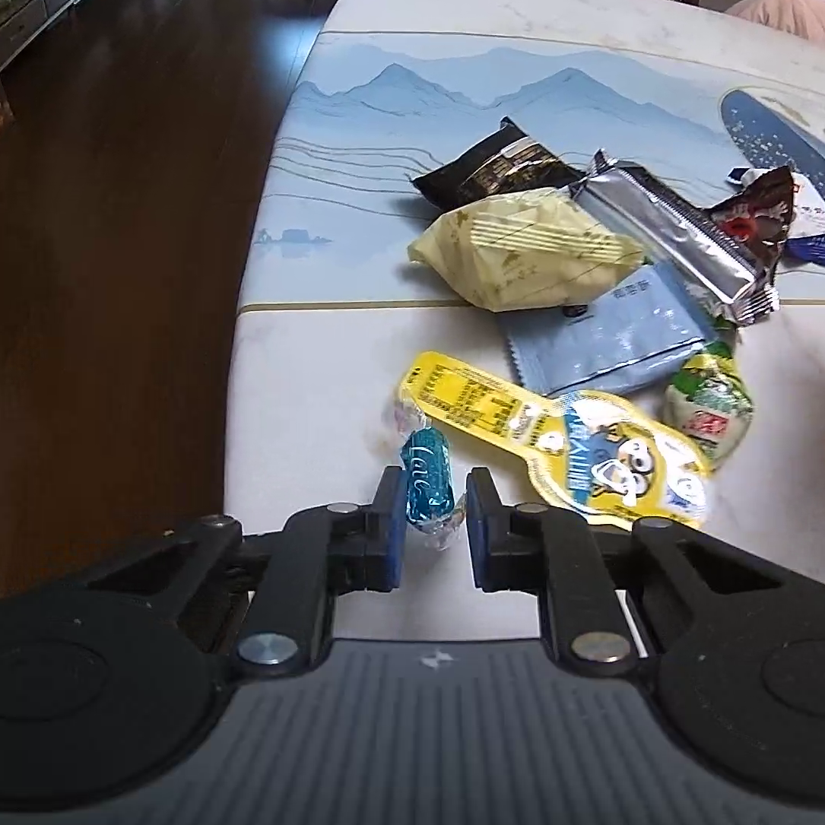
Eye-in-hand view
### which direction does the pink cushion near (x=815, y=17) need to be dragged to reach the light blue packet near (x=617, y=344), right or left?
left

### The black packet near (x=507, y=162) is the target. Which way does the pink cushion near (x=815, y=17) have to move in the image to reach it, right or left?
left

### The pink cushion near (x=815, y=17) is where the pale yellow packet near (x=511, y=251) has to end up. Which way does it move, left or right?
right

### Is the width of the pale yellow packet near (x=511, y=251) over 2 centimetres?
Yes

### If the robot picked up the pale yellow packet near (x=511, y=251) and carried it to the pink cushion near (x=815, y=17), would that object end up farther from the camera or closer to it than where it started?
farther

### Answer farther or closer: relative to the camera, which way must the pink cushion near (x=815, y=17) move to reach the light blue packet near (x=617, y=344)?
closer

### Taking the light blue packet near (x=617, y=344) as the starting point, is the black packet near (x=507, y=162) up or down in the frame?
up

